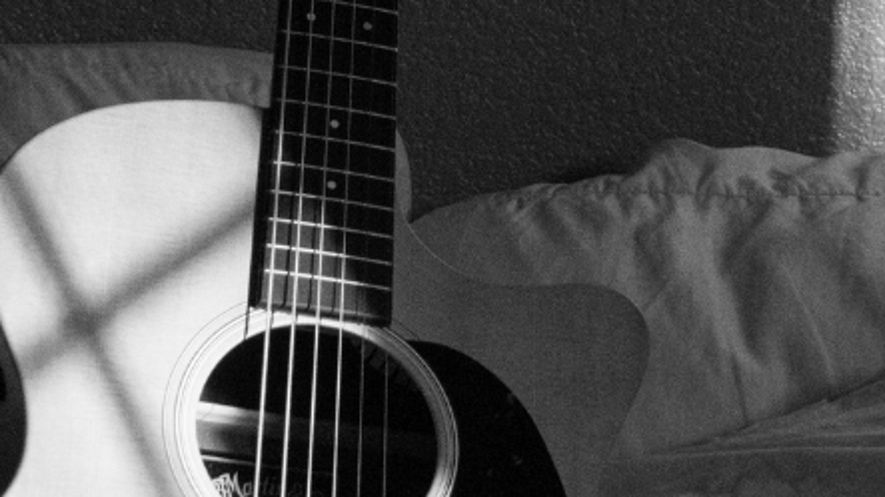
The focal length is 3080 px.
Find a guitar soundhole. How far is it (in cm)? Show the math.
Location: (316, 438)
Endpoints: (206, 378), (426, 494)
Span in pixels = √((426 - 206)² + (494 - 378)²) = 249 px
True span ≈ 10.3 cm
Distance from the camera = focal length × true span / span in pixels = 3080 × 10.3 / 249 = 127.4 cm
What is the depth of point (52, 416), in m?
1.242
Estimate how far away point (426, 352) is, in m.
1.325
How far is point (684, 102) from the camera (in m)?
1.761
